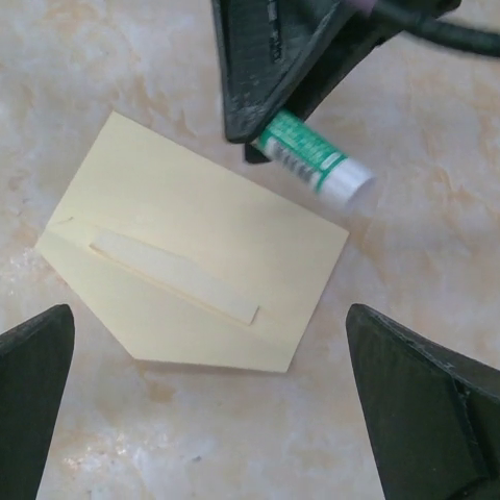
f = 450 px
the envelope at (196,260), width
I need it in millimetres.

220 millimetres

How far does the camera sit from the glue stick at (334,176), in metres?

0.171 metres

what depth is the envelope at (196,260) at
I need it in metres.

0.362 metres

